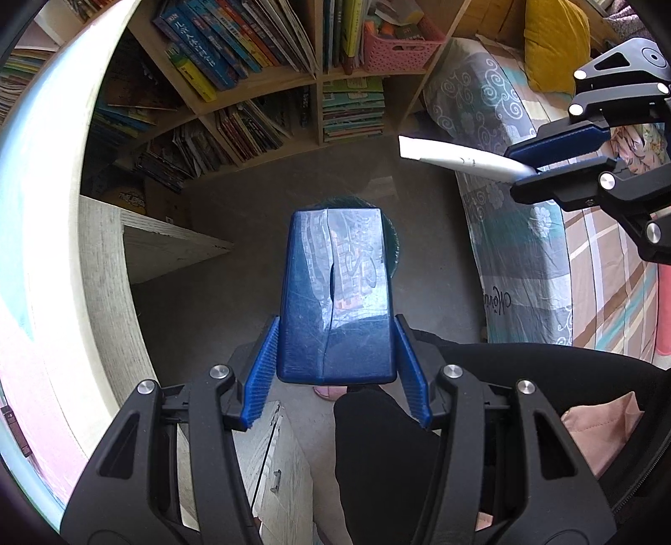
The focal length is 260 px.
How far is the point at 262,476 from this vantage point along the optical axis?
40.7cm

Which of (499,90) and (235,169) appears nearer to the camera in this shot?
(499,90)

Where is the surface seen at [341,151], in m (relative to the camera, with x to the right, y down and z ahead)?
(0.015, -0.393, 0.837)

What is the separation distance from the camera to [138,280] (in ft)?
2.234

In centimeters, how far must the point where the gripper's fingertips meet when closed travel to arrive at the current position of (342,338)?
2.9

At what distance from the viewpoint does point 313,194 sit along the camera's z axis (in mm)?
826

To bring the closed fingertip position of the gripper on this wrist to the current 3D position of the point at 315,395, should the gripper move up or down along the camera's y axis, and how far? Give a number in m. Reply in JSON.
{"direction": "down", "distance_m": 0.406}

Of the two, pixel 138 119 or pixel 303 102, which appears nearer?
pixel 138 119

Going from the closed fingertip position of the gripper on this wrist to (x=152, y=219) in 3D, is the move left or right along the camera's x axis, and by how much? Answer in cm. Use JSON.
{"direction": "left", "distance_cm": 30.9}

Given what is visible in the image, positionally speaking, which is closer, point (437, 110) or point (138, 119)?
point (138, 119)

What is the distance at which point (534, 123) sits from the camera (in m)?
0.402

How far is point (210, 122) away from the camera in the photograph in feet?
1.653

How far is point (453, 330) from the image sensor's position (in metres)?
0.837

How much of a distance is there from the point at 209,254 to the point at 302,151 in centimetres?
46.1

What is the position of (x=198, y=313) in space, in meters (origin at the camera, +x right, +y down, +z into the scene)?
(-0.469, 0.163, 0.779)

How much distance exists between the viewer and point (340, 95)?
1.979 ft

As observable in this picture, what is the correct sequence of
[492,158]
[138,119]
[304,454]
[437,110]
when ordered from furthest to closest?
[304,454], [437,110], [138,119], [492,158]

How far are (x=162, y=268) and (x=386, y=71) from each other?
808 mm

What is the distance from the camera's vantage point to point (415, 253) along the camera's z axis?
2.764 ft

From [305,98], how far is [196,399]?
78.2 cm

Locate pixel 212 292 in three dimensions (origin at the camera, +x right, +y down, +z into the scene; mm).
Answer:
(-410, 92, 787)

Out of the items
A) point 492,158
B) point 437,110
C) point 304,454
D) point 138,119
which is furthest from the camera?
point 304,454

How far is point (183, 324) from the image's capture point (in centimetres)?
77.2

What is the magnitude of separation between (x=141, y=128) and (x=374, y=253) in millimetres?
632

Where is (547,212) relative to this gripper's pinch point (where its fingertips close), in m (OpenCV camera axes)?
(0.447, -0.147, 0.277)

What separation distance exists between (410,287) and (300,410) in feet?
1.855

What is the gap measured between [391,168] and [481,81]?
45.2 centimetres
